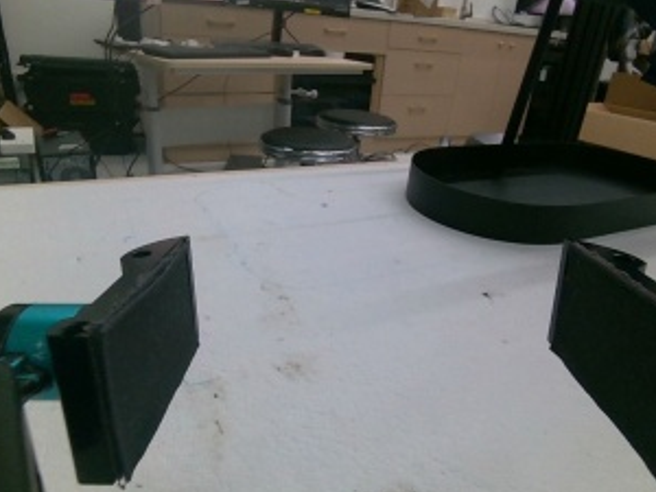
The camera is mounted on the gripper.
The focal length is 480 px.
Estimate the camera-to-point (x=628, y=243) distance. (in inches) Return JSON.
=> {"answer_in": 14.8}
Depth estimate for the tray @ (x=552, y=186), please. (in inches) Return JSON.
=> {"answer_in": 19.9}
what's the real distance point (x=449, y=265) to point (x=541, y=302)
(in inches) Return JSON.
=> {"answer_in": 2.5}
